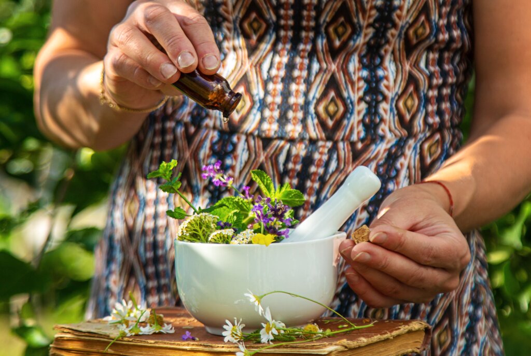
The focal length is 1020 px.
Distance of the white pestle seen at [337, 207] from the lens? 75.6 cm
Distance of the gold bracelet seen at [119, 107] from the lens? 84.8 cm
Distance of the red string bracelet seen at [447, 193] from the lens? 81.0 cm
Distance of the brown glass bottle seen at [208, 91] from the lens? 72.8 cm
